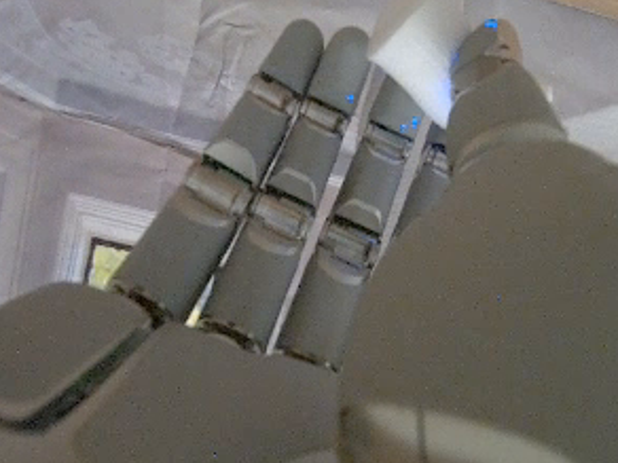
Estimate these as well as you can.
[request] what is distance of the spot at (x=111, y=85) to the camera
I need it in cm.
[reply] 41.6
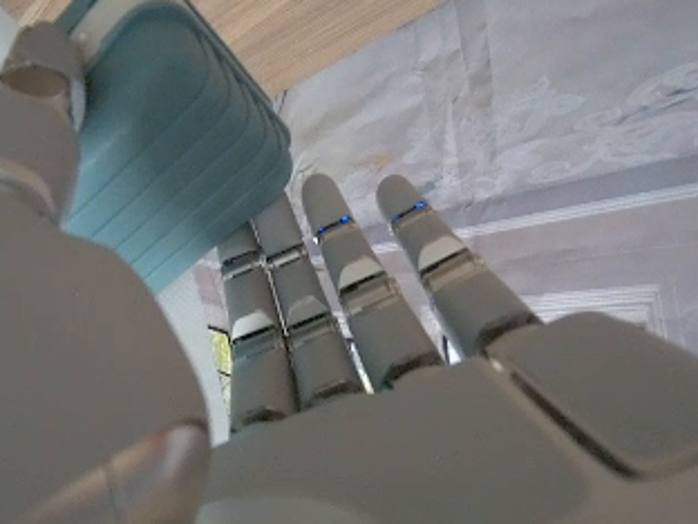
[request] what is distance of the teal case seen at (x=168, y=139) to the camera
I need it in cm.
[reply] 11.6
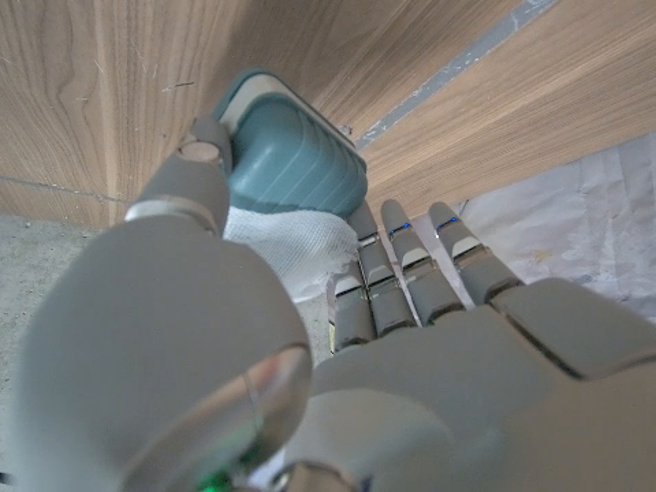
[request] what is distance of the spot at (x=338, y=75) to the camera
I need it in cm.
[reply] 28.3
